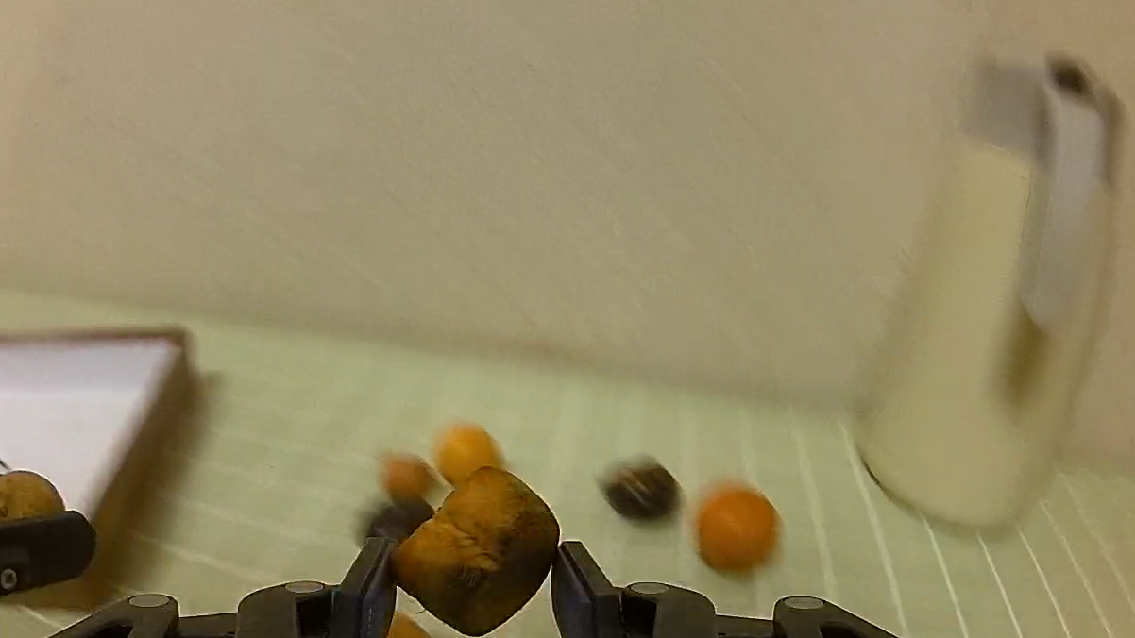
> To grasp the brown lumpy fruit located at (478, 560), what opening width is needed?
0.03m
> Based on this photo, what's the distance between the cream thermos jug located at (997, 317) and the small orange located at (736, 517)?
0.18m
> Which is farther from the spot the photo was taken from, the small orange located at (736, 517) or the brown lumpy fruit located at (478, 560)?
the small orange
